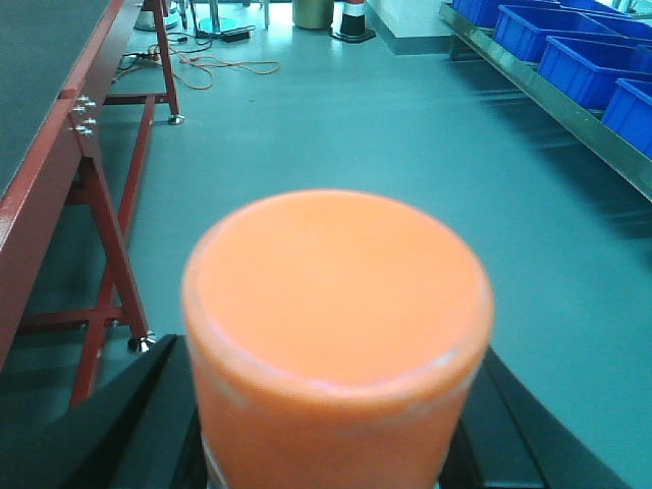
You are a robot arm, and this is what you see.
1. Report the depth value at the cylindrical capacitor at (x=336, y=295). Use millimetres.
79 millimetres
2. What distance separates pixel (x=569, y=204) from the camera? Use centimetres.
195.4 centimetres
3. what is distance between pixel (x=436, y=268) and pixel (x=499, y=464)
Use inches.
1.2 inches
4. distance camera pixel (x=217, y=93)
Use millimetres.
2630 millimetres
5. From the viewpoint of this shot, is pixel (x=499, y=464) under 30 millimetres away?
No
